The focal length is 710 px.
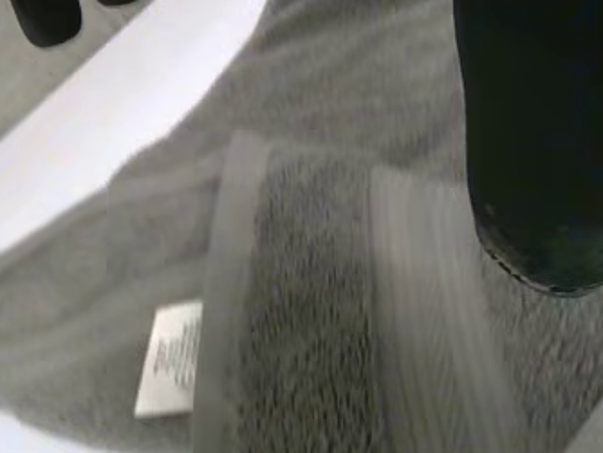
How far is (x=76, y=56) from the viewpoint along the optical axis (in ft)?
2.172

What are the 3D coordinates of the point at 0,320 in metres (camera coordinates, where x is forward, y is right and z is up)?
(0.432, -0.188, -0.059)

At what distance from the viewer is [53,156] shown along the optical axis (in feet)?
1.842

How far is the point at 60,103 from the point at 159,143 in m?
0.194

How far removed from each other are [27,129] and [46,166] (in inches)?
3.73

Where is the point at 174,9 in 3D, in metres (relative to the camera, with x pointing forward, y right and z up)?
(0.650, -0.120, 0.206)

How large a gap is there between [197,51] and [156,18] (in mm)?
116

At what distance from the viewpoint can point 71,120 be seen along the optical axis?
0.591 meters

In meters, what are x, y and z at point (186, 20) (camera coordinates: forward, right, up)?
(0.620, -0.103, 0.186)

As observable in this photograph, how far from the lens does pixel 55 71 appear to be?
65.4 cm

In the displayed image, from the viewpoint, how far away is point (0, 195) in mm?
557

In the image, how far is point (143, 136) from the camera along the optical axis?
0.513 metres

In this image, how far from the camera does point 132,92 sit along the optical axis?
572 millimetres

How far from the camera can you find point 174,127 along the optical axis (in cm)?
49.6

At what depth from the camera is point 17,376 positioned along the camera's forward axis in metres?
0.395
